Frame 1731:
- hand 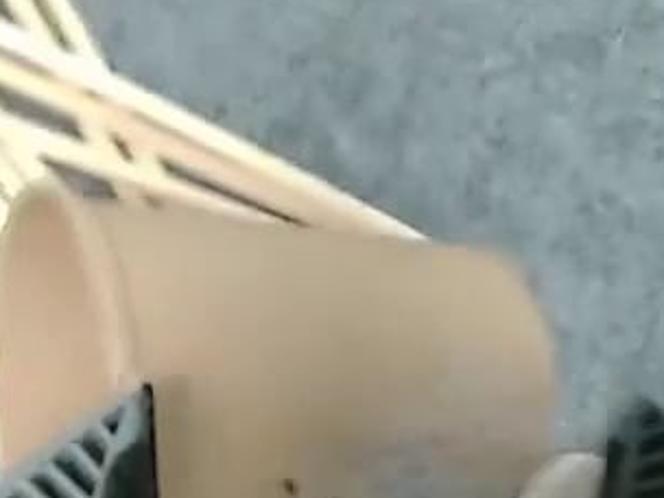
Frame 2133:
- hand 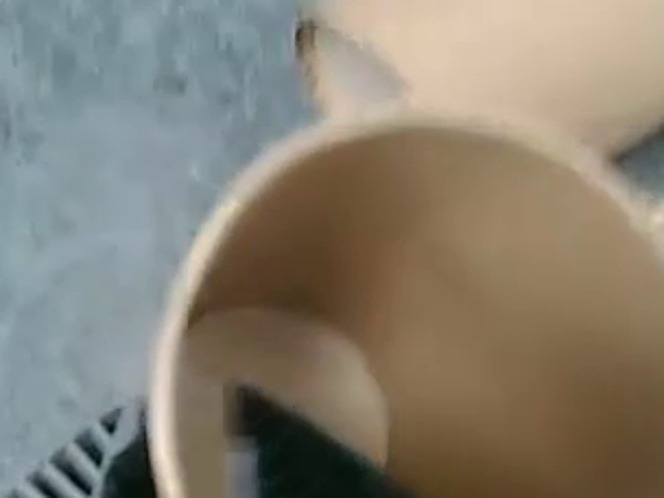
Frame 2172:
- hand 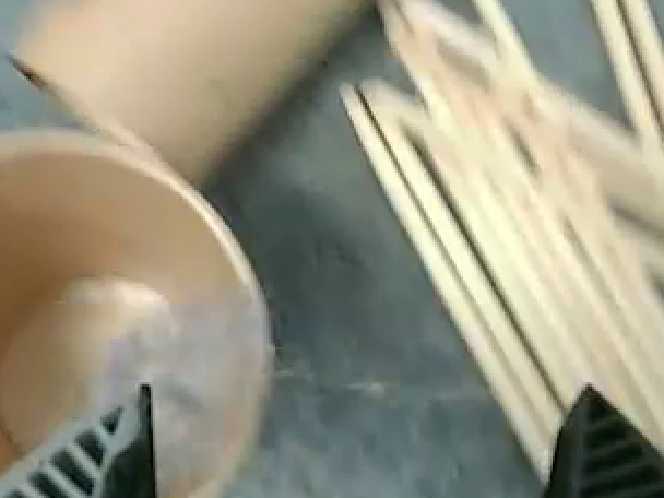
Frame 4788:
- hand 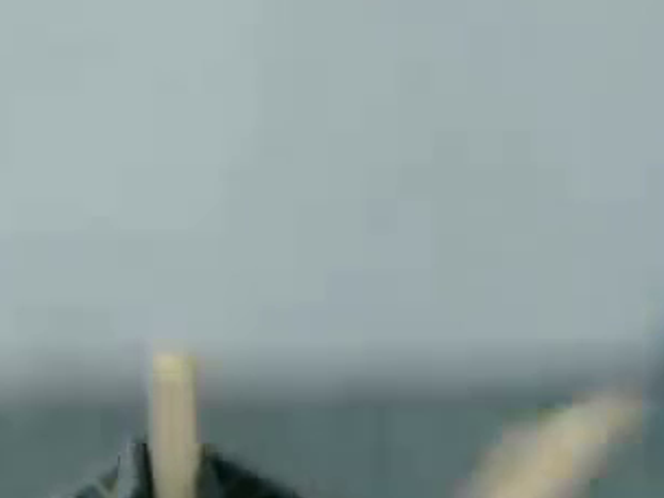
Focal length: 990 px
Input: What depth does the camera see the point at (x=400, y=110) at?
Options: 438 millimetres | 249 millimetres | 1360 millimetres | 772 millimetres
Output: 438 millimetres
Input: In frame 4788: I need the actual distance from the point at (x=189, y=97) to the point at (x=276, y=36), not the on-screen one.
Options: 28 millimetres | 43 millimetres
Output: 43 millimetres
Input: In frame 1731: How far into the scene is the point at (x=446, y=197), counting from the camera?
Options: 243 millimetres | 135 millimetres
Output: 243 millimetres
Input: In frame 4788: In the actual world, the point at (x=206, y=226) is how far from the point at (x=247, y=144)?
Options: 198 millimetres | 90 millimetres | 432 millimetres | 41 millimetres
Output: 41 millimetres
